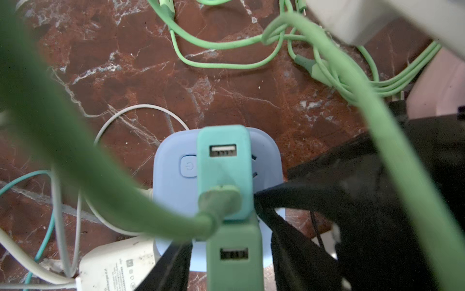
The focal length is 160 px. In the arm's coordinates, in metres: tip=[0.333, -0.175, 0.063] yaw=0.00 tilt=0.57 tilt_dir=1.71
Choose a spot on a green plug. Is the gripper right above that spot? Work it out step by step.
Green plug: at (235, 267)
Spot straight below the gripper: (230, 239)
Gap right in the image ≈ 0.004 m
Gap up in the image ≈ 0.001 m
Image right, in the arm's axes = (cos(yaw), sin(yaw)) = (cos(0.00), sin(0.00)) = (1.000, 0.000)
Image up, in the arm's axes = (-sin(yaw), cos(yaw)) = (0.000, 1.000)
Move = gap right · image right + gap up · image up = 0.004 · (1.000, 0.000) + 0.001 · (0.000, 1.000) = (0.004, 0.001) m
Goal = tip + move = (0.333, -0.175) + (0.004, 0.001) = (0.337, -0.174) m
Length of the move = √(0.004² + 0.001²) = 0.004 m
Lined up (within 0.02 m)? 0.004 < 0.02, so yes
